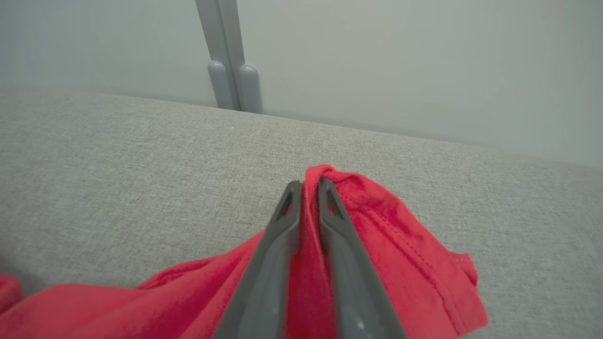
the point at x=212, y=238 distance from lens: 5.8 in
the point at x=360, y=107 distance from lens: 20.0 in
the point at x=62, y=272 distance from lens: 5.1 in
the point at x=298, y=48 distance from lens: 16.8 in
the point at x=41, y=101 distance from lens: 8.7 in
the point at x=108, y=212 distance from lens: 6.0 in
